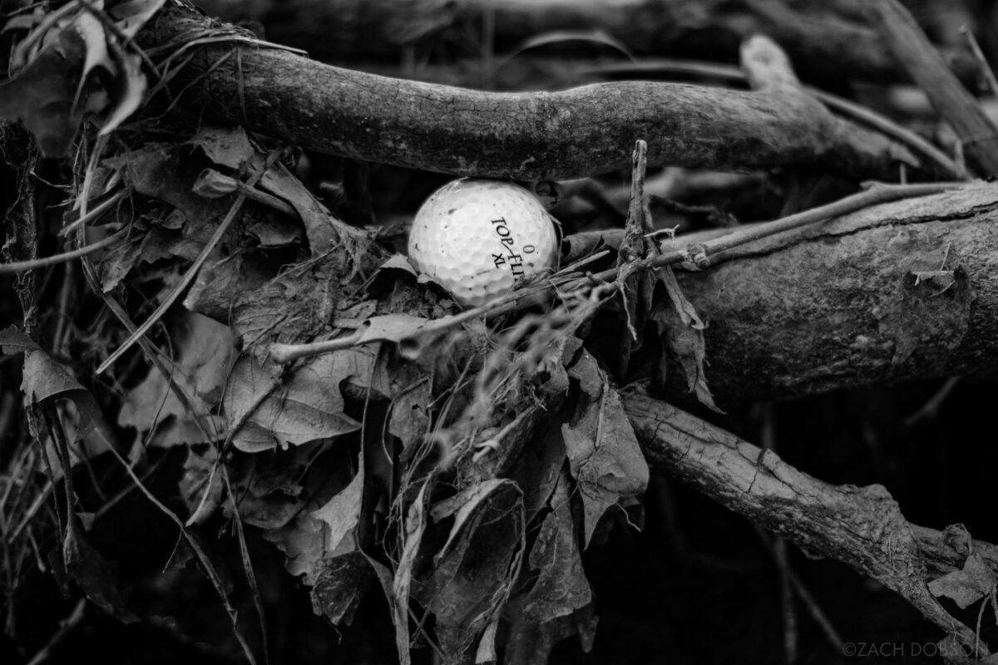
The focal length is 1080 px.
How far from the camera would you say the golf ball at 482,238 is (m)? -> 0.310m
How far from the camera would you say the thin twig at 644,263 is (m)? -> 0.297m
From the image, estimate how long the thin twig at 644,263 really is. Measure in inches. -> 7.8in
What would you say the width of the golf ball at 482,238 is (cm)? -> 4.3cm
